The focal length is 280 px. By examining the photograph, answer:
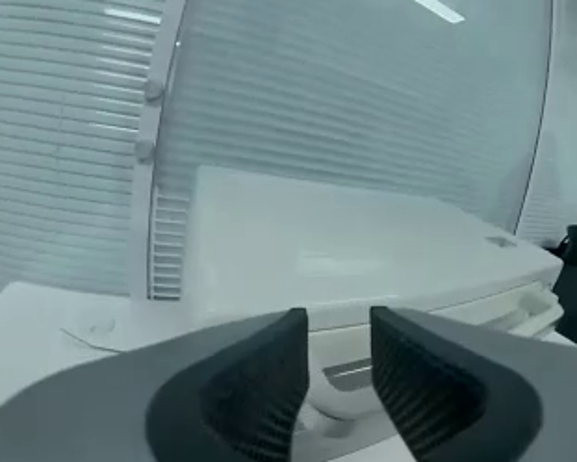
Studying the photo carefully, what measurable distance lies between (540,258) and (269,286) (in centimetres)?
30.8

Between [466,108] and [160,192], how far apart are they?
69.8cm

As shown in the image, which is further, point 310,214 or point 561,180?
point 561,180

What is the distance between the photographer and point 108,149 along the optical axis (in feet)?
1.36

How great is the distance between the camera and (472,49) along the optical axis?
1.634ft

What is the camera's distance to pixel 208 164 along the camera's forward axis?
18.41 inches

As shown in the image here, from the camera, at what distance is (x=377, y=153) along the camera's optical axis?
1.759 ft

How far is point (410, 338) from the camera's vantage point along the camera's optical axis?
0.09 m

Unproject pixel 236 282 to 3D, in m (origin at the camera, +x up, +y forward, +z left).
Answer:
(-0.027, 0.145, 0.026)

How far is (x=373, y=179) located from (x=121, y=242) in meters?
0.49

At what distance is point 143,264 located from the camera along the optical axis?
1.598 feet

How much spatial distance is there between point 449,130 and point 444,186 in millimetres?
139

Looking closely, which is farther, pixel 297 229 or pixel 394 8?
pixel 394 8

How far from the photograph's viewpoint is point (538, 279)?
22.9 centimetres

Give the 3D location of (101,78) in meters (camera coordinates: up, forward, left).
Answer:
(0.226, 0.372, 0.310)

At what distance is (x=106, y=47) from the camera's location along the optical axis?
355 mm

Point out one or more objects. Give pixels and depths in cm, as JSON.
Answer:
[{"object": "oven", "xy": [353, 247], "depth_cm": 20.0}]

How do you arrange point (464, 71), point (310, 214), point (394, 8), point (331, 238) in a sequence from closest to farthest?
point (331, 238)
point (310, 214)
point (394, 8)
point (464, 71)
